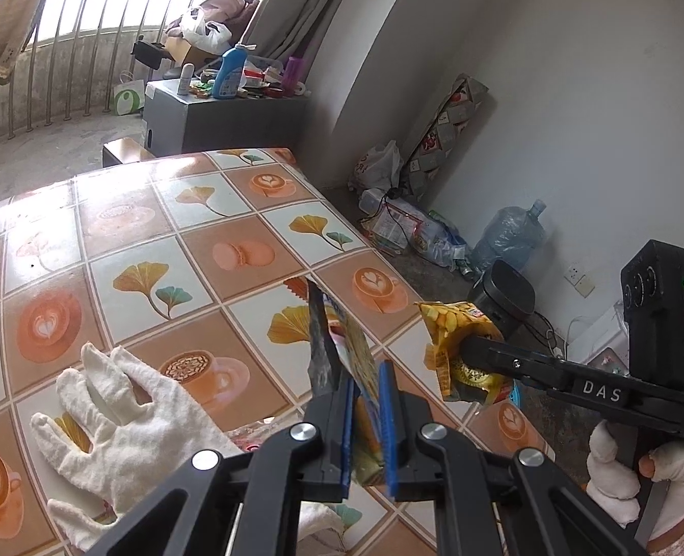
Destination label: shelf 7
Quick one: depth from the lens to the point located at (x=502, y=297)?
39.0 inches.
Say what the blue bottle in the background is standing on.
The grey cabinet
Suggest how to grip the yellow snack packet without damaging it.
Gently, without crushing it
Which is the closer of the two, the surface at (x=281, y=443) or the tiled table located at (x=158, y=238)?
The surface at (x=281, y=443).
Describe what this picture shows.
A gripper holds a packet over a table covered in a coffee-cup and ginkgo-leaf pattern, with a gloved hand, another gripper holding a yellow packet, and a cluttered room behind.
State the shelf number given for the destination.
The destination is shelf 7.
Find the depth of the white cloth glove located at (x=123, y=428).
5.4 inches.
